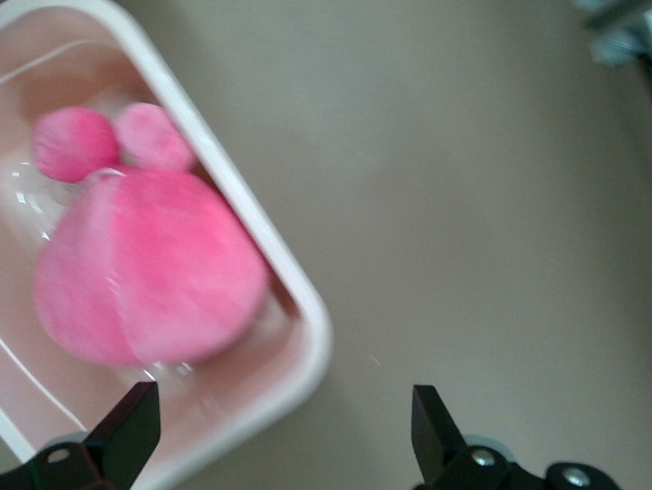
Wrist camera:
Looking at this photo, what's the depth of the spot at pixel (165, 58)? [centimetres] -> 41.3
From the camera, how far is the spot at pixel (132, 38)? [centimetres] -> 28.3
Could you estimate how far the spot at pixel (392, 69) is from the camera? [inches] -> 17.0
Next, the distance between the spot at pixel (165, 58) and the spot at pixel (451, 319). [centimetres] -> 39.3
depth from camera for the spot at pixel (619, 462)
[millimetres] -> 492
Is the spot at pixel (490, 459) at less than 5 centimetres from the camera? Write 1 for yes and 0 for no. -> 0
